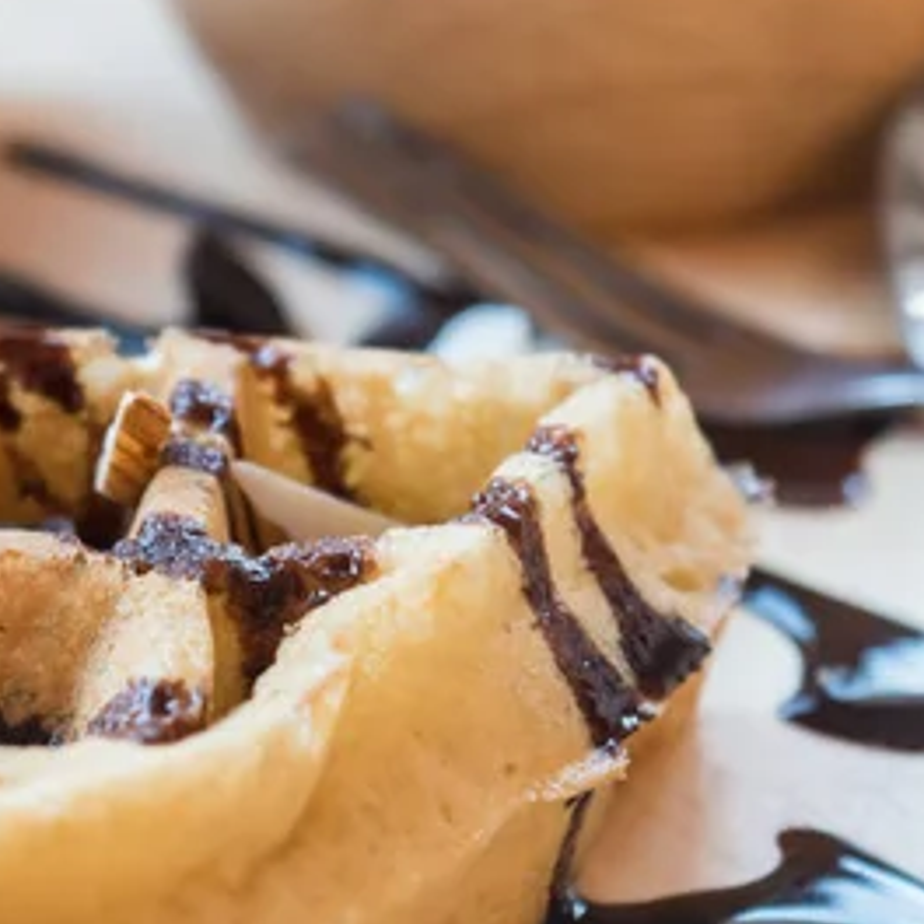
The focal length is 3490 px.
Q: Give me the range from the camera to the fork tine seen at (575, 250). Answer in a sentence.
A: In camera coordinates, the fork tine seen at (575, 250) has a depth of 13.2 in.
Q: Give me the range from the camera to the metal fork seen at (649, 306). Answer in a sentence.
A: In camera coordinates, the metal fork seen at (649, 306) has a depth of 12.9 in.
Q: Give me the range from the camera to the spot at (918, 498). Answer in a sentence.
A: In camera coordinates, the spot at (918, 498) has a depth of 12.0 in.
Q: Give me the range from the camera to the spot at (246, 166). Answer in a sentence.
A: In camera coordinates, the spot at (246, 166) has a depth of 14.6 in.
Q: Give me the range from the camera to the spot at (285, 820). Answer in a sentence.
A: In camera coordinates, the spot at (285, 820) has a depth of 8.6 in.
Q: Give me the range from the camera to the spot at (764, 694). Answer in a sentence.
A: In camera coordinates, the spot at (764, 694) has a depth of 10.9 in.
